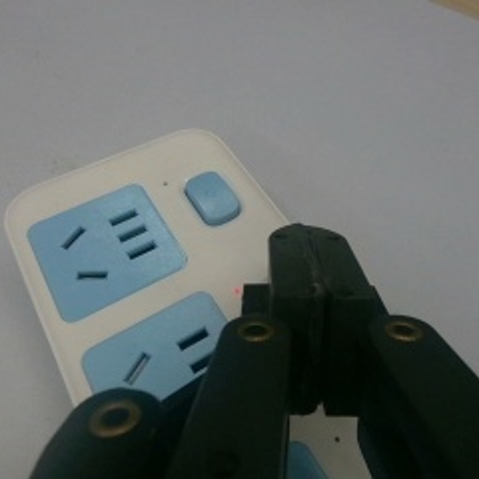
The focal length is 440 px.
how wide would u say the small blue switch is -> 0.012 m
